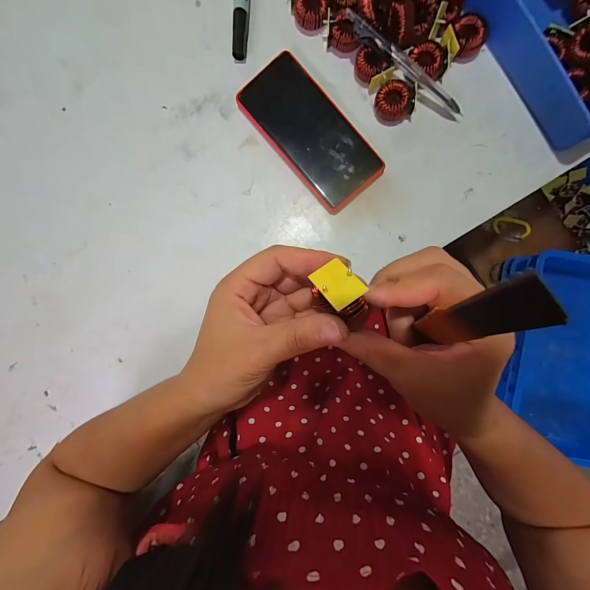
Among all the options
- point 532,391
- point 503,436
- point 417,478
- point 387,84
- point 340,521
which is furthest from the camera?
point 532,391

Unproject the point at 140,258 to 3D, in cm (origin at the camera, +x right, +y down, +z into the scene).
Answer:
(-17.7, -4.2, 30.6)

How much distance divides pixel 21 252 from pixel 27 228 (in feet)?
0.10

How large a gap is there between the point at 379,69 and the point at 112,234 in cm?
34.0

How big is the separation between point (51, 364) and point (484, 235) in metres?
0.84

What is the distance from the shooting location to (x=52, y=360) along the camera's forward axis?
0.31 meters

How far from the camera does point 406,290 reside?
138mm

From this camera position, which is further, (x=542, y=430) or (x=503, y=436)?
(x=542, y=430)

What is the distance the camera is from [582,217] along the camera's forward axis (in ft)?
2.62

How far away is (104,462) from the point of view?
0.20 m

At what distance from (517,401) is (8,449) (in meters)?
0.82

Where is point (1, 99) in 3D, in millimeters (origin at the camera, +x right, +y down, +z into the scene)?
(-331, -221, 300)

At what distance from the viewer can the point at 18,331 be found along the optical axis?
1.021ft

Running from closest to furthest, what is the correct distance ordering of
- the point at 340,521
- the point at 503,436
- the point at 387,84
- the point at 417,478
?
1. the point at 503,436
2. the point at 340,521
3. the point at 387,84
4. the point at 417,478

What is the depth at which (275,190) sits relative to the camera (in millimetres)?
298

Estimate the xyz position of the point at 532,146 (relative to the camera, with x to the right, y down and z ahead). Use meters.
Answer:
(0.254, -0.158, 0.285)

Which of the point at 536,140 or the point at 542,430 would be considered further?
the point at 542,430

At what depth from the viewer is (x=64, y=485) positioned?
20.4 centimetres

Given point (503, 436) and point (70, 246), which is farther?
point (70, 246)

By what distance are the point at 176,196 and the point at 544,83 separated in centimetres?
39.5

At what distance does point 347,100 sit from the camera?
0.951 ft

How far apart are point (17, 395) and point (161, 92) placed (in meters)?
0.39

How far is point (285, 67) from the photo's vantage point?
283 mm
